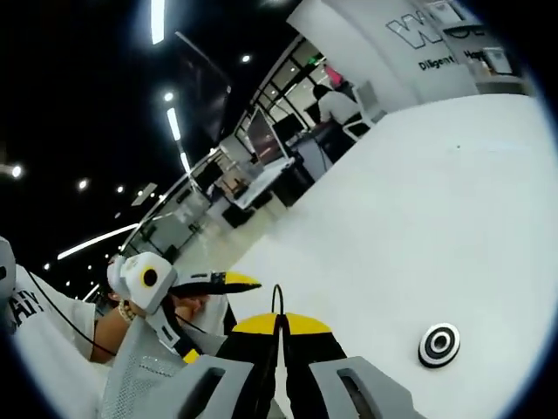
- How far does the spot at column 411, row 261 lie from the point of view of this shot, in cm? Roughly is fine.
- 19 cm
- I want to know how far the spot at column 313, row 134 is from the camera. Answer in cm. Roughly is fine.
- 198 cm
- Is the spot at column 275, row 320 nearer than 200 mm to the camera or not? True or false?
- true
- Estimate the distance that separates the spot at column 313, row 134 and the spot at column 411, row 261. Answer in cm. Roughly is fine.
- 209 cm
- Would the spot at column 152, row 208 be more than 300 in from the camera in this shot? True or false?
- false
